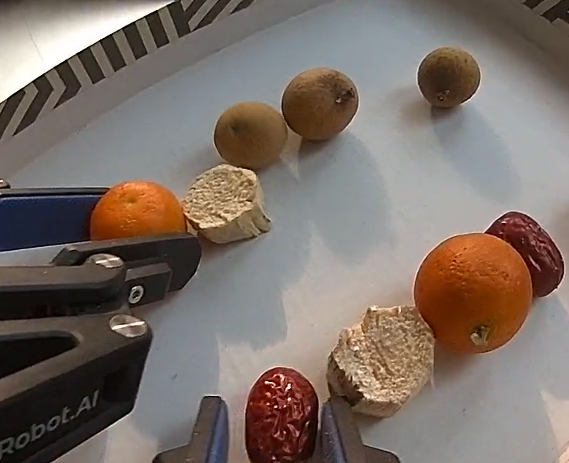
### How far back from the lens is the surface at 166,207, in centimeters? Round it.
15 centimeters

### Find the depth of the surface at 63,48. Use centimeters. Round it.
176 centimeters

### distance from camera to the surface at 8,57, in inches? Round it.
73 inches

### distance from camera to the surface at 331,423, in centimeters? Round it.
11 centimeters

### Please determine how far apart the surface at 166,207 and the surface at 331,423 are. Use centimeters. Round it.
8 centimeters

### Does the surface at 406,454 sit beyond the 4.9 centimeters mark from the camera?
Yes

